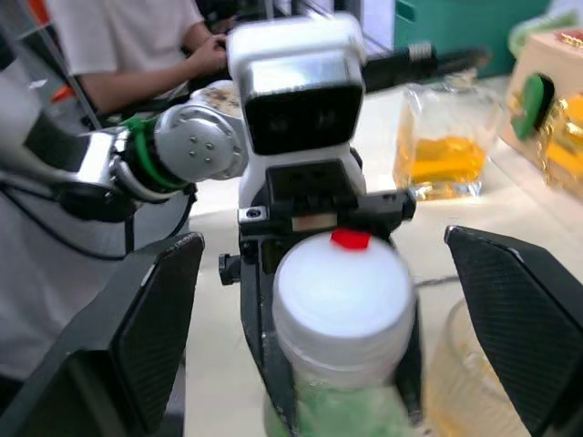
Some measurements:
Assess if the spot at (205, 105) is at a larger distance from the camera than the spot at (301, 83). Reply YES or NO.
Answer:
YES
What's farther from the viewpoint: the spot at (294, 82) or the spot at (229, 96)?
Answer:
spot at (229, 96)
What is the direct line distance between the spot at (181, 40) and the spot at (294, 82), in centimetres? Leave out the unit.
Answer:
107.8
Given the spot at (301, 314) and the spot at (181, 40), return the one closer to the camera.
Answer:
spot at (301, 314)
